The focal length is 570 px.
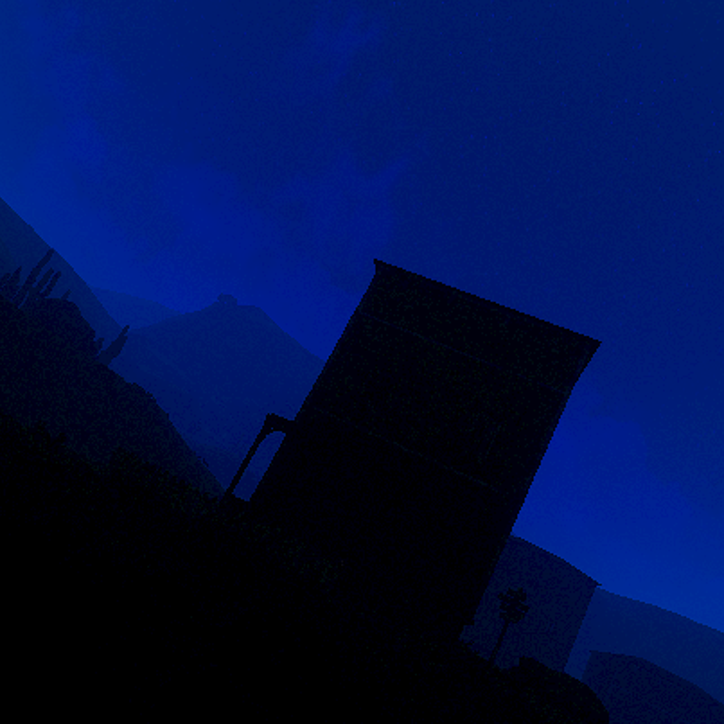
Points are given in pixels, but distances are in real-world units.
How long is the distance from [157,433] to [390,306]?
20.2 meters

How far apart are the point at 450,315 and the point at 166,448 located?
21.2 meters

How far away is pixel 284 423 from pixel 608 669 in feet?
131

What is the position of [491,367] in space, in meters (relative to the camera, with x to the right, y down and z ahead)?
(4.45, 0.25, 20.08)

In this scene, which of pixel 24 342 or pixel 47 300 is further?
pixel 47 300

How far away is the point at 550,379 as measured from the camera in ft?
64.5

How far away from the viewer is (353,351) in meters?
20.9

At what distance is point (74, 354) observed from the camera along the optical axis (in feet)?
113

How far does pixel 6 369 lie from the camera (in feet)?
89.9

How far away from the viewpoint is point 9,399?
2636cm

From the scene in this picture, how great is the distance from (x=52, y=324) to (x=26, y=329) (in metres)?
8.25

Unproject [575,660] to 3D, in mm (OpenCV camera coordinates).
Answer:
(29299, 40888, 75293)

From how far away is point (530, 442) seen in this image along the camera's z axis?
61.7 ft

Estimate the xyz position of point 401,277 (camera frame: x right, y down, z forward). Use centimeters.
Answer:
(145, -306, 2197)

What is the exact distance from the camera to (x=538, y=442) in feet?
61.6

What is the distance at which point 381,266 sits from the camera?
22.2 m

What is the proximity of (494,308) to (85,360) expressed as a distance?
85.1 ft

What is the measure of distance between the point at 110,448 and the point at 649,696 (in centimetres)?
4179

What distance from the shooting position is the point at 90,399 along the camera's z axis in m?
32.0
